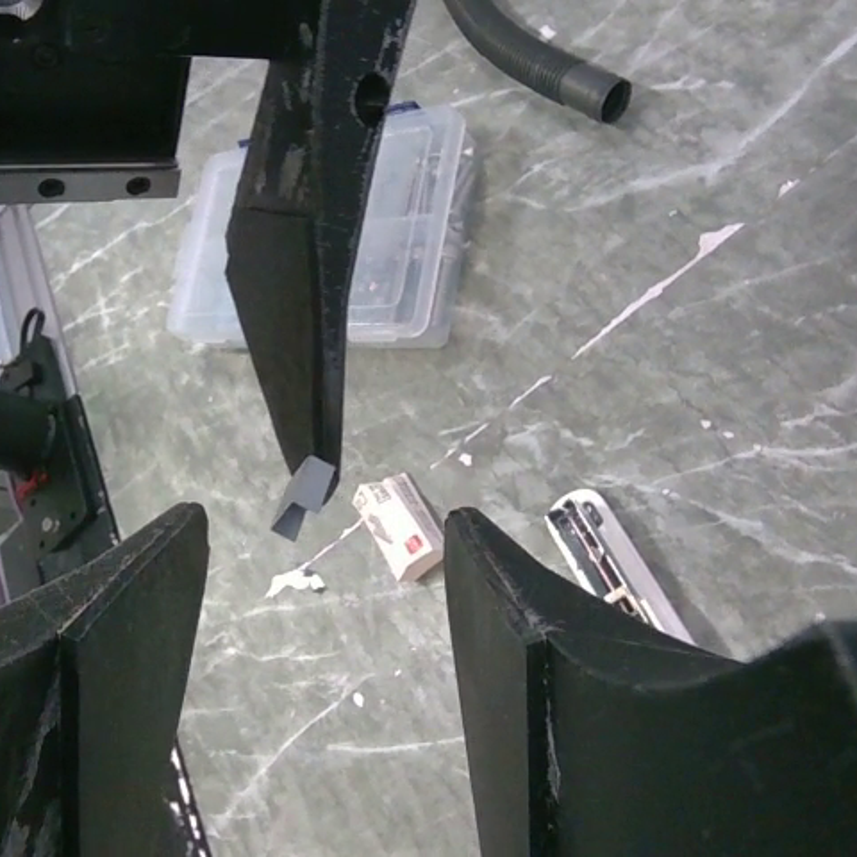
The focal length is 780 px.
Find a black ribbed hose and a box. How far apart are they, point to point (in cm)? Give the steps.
Black ribbed hose: pixel (579, 84), depth ≈ 40.8 cm
Box: pixel (395, 513), depth ≈ 41.1 cm
Difference across the image ≈ 24.7 cm
Depth difference = 41.1 - 40.8 = 0.3 cm
Straight-line distance = sqrt(difference across the image^2 + depth difference^2) = sqrt(24.7^2 + 0.3^2) = 24.7 cm
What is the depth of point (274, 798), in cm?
43.5
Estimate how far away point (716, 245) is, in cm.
37.0
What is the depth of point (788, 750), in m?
0.037
